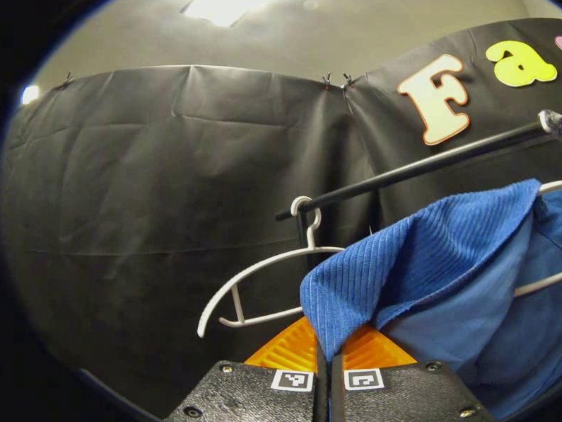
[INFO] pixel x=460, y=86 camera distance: 41 centimeters
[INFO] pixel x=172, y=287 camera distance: 43 centimeters
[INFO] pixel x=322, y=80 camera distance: 88 centimeters
